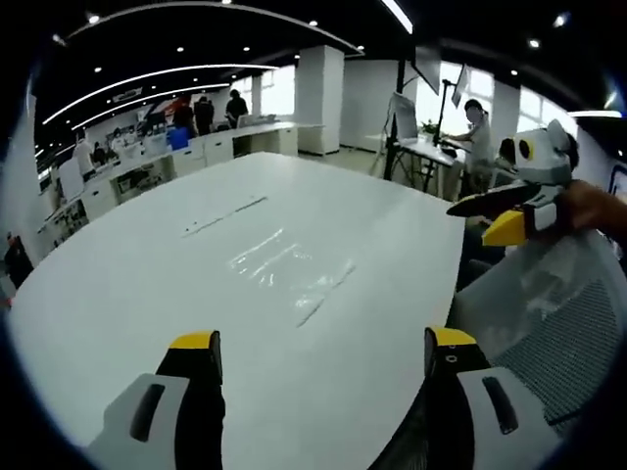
Prompt: More than 81 centimeters between the camera and the spot at column 290, row 290? Format: JSON
Response: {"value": false}

Prompt: Determine whether the resealable bag at pixel column 290, row 276 is positioned farther from the camera than the spot at column 330, row 351. Format: JSON
Response: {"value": true}

Prompt: What's the as-the-crow-flies distance from the spot at column 290, row 290 to the resealable bag at pixel column 290, row 276 (cm)? Format: JSON
Response: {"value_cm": 3.2}

Prompt: Which is the more faraway one, the spot at column 236, row 291 or the spot at column 259, row 365? Format: JSON
Response: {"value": "spot at column 236, row 291"}

Prompt: How far is the spot at column 361, row 310 from me, looking through this camera (cm)? Format: JSON
Response: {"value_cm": 31.0}

Prompt: how far away is the spot at column 384, row 256 from the camera in this shot
[cm] Format: JSON
Response: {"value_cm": 42.4}

